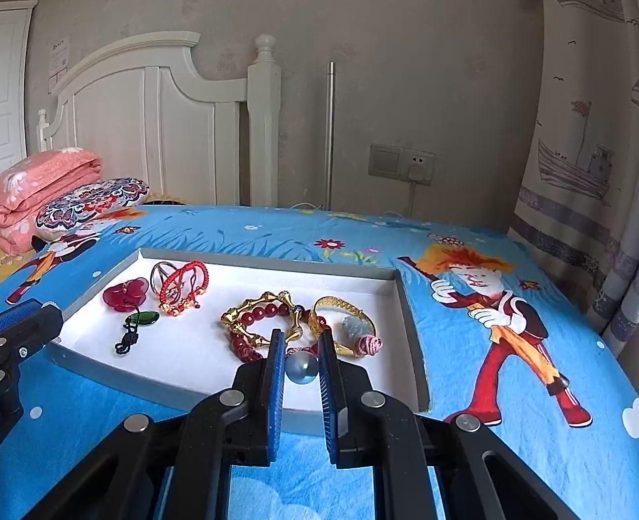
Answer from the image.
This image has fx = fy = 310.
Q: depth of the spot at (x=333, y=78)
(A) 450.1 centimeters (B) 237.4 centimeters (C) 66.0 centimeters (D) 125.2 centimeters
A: (C) 66.0 centimeters
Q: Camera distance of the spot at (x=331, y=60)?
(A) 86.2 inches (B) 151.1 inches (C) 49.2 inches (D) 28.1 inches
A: (D) 28.1 inches
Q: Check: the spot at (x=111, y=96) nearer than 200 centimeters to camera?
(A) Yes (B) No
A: (A) Yes
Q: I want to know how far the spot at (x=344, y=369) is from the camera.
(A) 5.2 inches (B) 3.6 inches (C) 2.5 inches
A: (B) 3.6 inches
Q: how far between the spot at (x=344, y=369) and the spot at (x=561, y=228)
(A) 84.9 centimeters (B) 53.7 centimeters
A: (B) 53.7 centimeters
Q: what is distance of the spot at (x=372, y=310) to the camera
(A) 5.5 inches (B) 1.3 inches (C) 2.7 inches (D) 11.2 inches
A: (D) 11.2 inches
